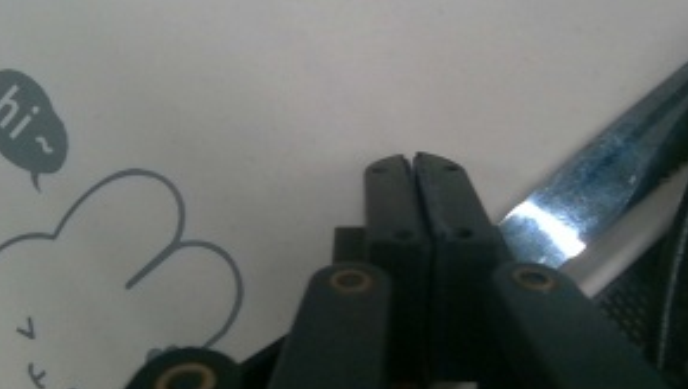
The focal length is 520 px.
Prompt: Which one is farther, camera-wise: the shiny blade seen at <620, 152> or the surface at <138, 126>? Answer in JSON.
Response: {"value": "surface at <138, 126>"}

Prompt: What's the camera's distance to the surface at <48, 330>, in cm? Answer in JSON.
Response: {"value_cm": 12.7}

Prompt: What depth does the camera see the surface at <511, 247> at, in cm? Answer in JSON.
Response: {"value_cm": 9.2}

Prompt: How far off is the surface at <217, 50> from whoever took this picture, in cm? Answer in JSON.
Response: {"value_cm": 12.6}

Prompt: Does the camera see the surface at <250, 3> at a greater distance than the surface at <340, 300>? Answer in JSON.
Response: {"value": true}

